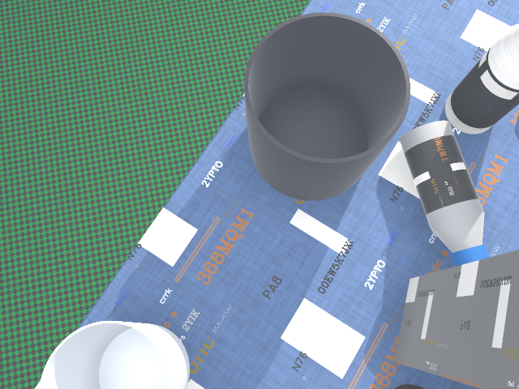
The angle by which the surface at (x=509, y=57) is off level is 68 deg.
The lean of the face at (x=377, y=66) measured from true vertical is 1 deg.
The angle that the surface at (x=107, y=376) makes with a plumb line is 90 deg.
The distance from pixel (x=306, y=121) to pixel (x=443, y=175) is 0.141 meters.
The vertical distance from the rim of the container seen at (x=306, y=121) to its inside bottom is 0.115 meters.
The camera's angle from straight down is 15 deg.
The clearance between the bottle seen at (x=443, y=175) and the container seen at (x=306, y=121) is 0.022 meters.
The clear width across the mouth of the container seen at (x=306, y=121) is 0.119 meters.
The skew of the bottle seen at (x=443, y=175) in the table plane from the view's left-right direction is 76 deg.
